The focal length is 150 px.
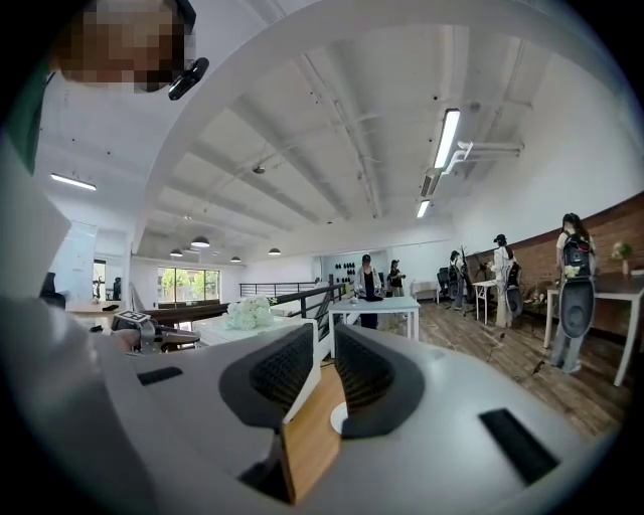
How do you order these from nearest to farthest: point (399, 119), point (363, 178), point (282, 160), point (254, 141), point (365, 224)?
point (399, 119)
point (254, 141)
point (282, 160)
point (363, 178)
point (365, 224)

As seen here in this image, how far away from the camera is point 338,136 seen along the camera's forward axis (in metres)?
2.328

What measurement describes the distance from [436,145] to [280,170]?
3.502 metres

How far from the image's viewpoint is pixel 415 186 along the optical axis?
3.753 metres

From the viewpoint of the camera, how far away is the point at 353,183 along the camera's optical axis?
4.012 m

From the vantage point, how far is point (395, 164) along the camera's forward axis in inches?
117.40

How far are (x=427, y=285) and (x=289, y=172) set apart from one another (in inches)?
222.74

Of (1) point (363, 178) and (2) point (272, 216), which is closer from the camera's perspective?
(1) point (363, 178)

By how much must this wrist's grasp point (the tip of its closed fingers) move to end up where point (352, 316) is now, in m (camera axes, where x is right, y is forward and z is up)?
(0.666, 3.446, -1.538)

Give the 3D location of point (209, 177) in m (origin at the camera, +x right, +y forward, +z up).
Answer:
(-3.081, 3.210, 1.978)

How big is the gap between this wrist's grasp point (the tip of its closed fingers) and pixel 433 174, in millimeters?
3329

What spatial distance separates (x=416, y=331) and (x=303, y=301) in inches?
59.43

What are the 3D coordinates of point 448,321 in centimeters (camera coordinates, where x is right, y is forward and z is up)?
(270.8, 265.5, -154.0)

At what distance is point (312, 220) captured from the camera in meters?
6.470

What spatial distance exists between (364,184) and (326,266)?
3.634 m

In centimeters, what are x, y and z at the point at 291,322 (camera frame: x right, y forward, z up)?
(-12.6, 51.4, -25.5)

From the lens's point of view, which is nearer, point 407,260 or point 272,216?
point 407,260

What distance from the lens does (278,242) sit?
684.4 centimetres

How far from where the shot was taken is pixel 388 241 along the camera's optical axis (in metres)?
5.338

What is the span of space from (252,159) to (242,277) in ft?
17.853

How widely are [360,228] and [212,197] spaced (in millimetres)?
5335

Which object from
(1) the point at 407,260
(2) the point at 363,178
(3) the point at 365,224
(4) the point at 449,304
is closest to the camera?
(2) the point at 363,178

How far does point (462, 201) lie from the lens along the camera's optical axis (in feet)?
12.177

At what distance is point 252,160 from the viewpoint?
2953 millimetres

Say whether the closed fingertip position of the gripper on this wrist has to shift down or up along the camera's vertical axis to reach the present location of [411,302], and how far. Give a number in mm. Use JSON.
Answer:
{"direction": "down", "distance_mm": 645}

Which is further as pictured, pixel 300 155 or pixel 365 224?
pixel 365 224

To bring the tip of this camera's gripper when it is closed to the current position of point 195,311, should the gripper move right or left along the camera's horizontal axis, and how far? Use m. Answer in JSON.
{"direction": "left", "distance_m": 0.790}
